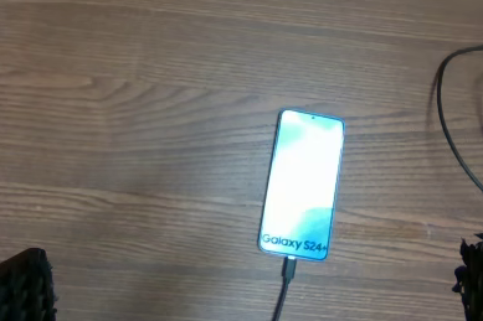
In reality, the phone is 8 cm wide.
Tip to tip, the phone measures about 16 cm.
From the viewpoint of this photo, the phone is 43 cm away.
